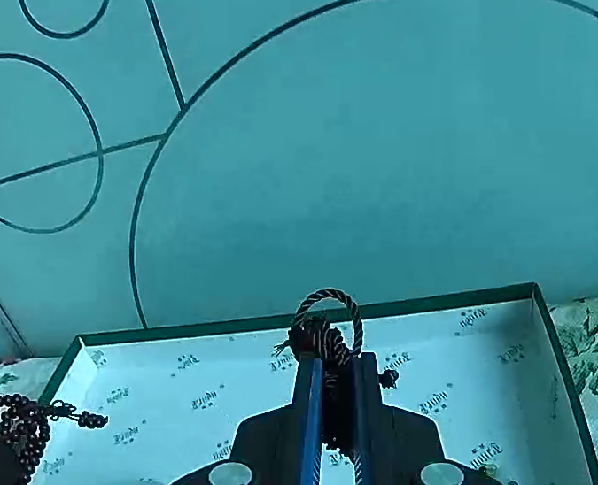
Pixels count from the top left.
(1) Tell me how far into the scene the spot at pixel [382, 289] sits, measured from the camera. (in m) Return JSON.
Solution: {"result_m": 0.405}
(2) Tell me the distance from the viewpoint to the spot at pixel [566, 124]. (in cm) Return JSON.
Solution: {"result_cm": 32.0}
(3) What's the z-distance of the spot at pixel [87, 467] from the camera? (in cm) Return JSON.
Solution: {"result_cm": 32.2}
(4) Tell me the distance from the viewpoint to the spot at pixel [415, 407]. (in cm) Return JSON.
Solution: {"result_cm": 30.4}
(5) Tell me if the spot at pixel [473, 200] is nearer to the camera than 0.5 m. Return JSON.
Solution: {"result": true}
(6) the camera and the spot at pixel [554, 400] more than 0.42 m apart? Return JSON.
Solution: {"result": false}
